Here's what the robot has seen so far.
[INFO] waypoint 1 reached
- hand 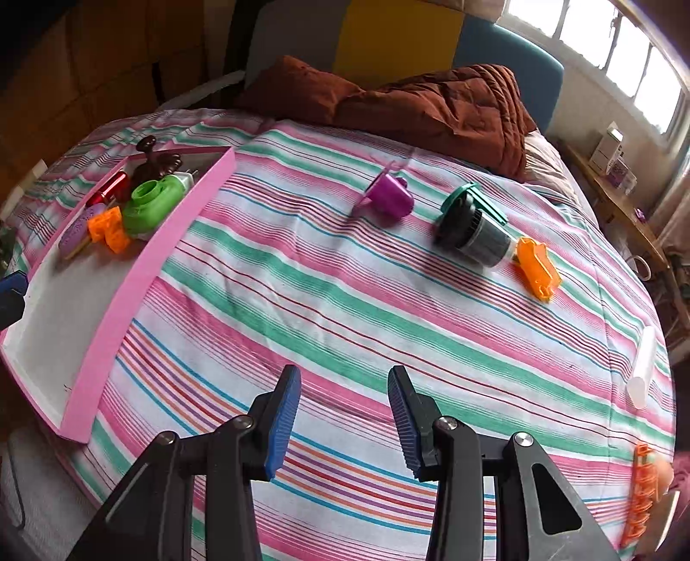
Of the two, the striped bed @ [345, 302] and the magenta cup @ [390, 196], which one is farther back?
The magenta cup

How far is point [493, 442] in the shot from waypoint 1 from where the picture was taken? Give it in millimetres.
Approximately 69 millimetres

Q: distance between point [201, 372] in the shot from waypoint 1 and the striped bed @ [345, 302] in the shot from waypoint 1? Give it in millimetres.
Approximately 108 millimetres

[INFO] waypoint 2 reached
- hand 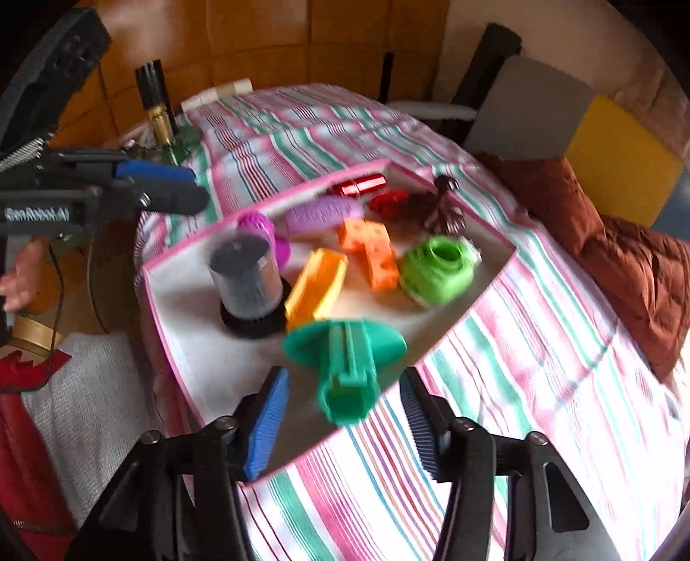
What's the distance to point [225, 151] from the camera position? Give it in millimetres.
Approximately 357 millimetres

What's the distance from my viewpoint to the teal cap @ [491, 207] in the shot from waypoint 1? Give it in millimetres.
Approximately 225 millimetres

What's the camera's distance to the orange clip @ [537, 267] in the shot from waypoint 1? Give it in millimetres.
Approximately 212 millimetres

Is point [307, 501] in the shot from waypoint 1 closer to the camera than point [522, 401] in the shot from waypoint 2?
Yes

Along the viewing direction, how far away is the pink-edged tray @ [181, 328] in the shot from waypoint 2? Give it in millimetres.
Approximately 179 millimetres

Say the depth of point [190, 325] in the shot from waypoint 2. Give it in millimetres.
Approximately 181 millimetres

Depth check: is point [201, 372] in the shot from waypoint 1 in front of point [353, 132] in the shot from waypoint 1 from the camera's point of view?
Yes

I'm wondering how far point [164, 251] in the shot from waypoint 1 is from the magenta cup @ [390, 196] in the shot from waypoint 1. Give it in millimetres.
Approximately 194 millimetres

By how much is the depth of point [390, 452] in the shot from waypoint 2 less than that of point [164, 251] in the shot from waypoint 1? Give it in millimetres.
26 millimetres

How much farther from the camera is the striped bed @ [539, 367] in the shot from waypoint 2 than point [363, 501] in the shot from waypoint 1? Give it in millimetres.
72 millimetres

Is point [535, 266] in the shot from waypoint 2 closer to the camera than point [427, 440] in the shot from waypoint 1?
No

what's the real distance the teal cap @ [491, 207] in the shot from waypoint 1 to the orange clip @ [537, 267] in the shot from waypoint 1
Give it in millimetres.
Approximately 77 millimetres

